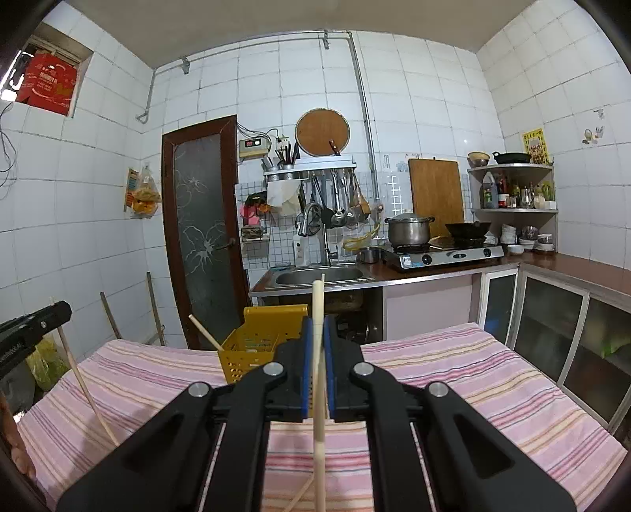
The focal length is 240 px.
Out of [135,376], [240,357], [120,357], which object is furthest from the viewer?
[120,357]

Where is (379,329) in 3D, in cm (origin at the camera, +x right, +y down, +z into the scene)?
(32.1, 35.8, 118.0)

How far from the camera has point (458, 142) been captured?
4.997 feet

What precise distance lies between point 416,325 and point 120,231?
2.023 meters

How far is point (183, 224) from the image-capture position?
1627 mm

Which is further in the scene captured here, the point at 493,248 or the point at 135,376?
the point at 493,248

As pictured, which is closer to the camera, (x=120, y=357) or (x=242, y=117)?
(x=120, y=357)

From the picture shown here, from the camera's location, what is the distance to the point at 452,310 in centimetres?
117.7

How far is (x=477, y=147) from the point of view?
152.6 cm

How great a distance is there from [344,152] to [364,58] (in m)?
0.891

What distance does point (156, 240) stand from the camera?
5.330ft

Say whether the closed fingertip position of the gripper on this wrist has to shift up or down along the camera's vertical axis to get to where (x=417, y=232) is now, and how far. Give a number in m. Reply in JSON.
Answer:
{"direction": "up", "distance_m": 0.176}

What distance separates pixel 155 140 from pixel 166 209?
0.617 m

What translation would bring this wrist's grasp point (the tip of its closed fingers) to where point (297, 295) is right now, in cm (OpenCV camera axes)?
(-9.4, 14.1, 102.8)

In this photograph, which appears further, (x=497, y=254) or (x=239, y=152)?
(x=239, y=152)

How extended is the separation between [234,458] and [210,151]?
1.879 m

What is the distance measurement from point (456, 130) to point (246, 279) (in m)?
2.003

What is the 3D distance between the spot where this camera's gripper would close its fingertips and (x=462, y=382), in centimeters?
36.4

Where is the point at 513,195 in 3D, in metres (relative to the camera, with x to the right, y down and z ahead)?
(1.481, -0.481, 1.342)

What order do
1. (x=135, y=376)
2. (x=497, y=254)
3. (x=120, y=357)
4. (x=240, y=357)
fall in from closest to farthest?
(x=240, y=357) → (x=135, y=376) → (x=120, y=357) → (x=497, y=254)

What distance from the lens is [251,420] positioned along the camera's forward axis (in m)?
0.055

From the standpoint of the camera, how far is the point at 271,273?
147.3 centimetres

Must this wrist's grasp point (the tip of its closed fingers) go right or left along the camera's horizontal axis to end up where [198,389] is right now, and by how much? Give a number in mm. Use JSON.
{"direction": "left", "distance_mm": 40}

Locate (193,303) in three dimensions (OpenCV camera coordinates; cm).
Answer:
(-97.6, 35.2, 172.9)

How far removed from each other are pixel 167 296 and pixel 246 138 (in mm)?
1373

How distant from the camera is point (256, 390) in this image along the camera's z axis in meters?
0.068

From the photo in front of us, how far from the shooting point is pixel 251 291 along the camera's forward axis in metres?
1.085
